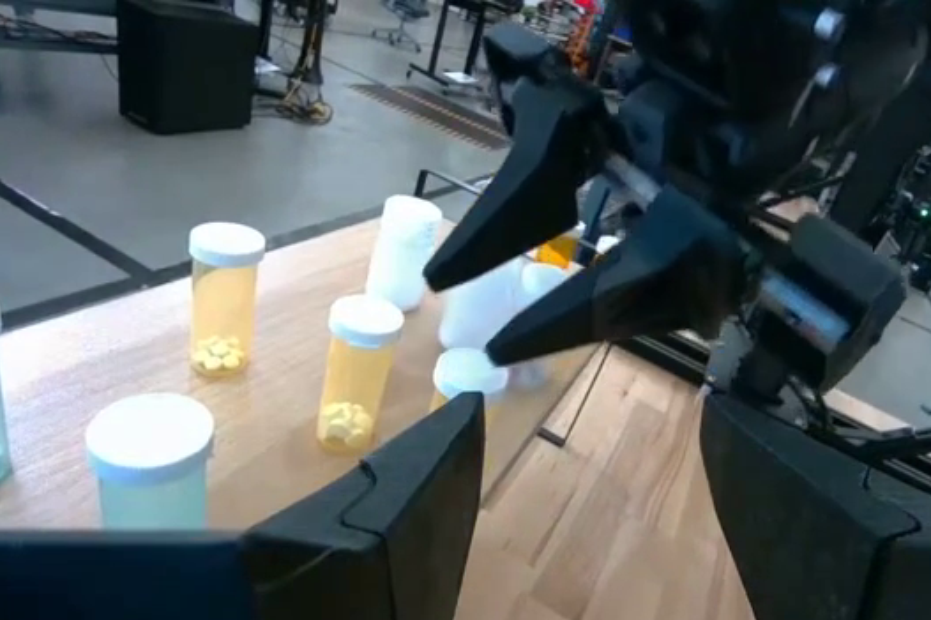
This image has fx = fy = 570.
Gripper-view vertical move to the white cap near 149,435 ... down
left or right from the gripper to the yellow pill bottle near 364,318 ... left
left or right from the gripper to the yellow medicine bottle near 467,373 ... left
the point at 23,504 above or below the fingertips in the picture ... below
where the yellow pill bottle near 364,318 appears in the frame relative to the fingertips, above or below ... above
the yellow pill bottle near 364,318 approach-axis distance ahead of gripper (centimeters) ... 10.2
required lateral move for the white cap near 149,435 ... left
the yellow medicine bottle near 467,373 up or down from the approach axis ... down
